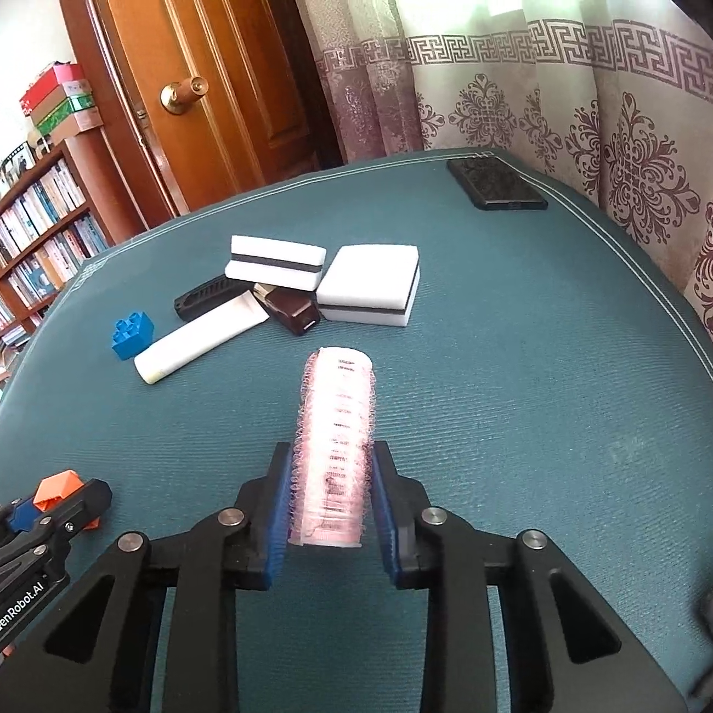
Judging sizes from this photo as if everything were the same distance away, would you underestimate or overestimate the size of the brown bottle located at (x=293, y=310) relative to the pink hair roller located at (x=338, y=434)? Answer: underestimate
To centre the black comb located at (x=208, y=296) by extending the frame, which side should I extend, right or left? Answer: left
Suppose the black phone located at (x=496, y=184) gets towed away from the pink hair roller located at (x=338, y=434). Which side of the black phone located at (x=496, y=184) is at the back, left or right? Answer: left
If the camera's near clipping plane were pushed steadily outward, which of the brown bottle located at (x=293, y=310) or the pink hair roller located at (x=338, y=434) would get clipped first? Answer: the pink hair roller
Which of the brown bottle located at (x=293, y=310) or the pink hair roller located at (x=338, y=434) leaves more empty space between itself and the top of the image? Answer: the pink hair roller
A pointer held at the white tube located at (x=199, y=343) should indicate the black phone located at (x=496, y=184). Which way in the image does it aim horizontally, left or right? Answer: right
